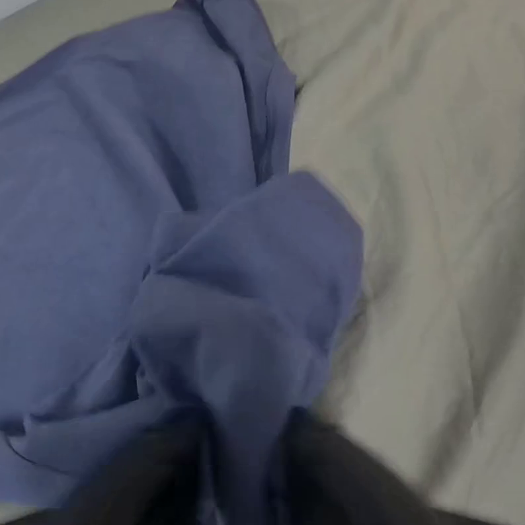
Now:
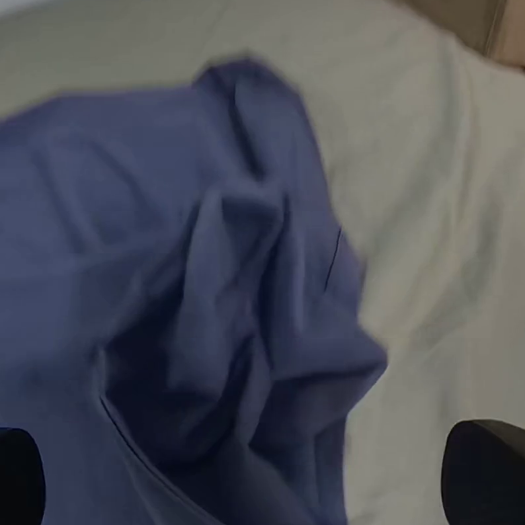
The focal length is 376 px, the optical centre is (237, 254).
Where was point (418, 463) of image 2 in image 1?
[358, 187]
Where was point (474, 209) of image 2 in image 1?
[404, 43]
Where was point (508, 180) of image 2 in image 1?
[441, 25]
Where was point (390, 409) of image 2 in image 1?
[329, 155]
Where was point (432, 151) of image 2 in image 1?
[370, 16]
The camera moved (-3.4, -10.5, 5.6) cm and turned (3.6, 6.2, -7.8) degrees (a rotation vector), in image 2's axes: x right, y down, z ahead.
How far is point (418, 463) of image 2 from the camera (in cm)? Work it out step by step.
Same point in image 1: (358, 187)
Lens distortion: too large to triangulate
Depth by eye ~ 13.5 cm
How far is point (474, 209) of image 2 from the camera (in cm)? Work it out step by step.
Same point in image 1: (404, 43)
Lens distortion: too large to triangulate
Depth by eye ~ 22.3 cm
